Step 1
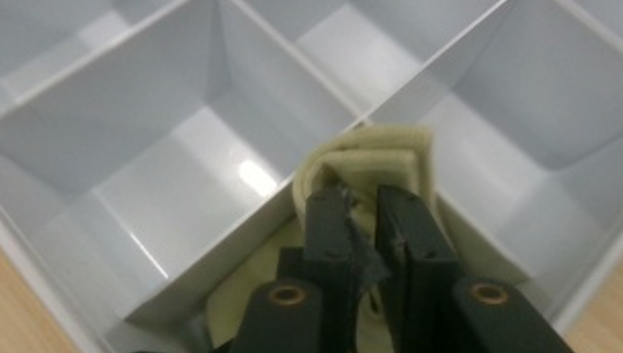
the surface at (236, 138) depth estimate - 6.9 inches
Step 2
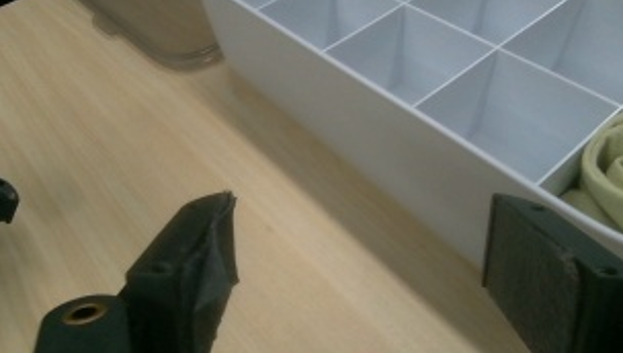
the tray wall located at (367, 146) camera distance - 8.3 inches
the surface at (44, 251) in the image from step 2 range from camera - 9.6 inches
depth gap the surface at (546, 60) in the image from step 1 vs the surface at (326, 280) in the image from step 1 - 3.5 inches
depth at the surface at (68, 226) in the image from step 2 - 9.9 inches
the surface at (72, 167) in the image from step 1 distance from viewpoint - 5.8 inches
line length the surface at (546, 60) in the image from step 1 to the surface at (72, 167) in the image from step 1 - 6.6 inches
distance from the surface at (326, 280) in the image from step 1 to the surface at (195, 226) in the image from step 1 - 3.9 inches
